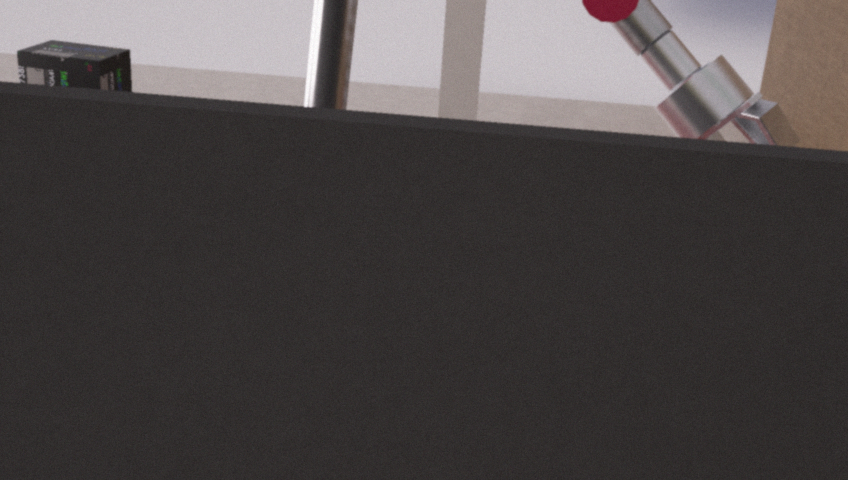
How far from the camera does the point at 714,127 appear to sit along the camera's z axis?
103.0 centimetres

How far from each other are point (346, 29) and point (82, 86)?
11.95 inches

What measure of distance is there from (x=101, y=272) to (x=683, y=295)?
28.7 centimetres

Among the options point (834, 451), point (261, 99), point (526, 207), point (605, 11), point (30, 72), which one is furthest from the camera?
point (261, 99)

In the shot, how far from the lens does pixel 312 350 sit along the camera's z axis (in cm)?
52.3

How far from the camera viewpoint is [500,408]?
20.76 inches

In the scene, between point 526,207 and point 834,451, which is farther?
point 834,451

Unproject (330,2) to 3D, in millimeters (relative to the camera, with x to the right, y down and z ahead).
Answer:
(-92, -233, 1009)

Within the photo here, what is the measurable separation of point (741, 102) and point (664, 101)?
72 millimetres

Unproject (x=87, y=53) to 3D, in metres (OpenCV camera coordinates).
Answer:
(-0.365, -0.202, 1.116)

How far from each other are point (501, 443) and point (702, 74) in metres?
0.575

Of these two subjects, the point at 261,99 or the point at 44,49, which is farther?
the point at 261,99

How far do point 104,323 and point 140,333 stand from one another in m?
0.019

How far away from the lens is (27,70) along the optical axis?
1114 mm

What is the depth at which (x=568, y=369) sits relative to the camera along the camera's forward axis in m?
0.516

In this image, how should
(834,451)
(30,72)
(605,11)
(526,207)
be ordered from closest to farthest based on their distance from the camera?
1. (526,207)
2. (834,451)
3. (605,11)
4. (30,72)

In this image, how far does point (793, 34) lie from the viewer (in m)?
5.071

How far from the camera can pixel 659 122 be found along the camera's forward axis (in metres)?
5.232

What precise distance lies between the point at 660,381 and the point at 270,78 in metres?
5.227

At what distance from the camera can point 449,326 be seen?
512 mm

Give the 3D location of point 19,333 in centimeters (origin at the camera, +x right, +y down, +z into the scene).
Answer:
(-20.9, 4.8, 53.3)

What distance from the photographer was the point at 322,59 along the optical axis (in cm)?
103.1

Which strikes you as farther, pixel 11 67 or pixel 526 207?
pixel 11 67
